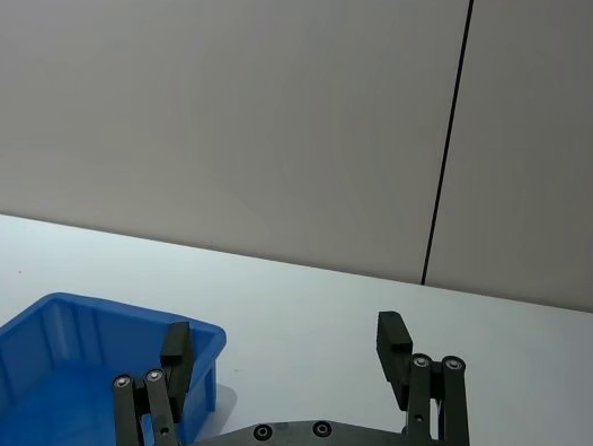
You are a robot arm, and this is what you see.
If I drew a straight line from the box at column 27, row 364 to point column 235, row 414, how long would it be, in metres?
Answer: Around 0.183 metres.
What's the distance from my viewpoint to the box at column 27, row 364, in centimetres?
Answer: 36.6 centimetres, roughly.
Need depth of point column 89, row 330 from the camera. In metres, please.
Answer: 0.391 metres.
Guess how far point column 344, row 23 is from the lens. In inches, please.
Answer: 19.2 inches.
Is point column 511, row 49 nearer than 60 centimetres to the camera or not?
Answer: yes
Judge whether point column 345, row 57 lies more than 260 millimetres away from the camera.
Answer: yes
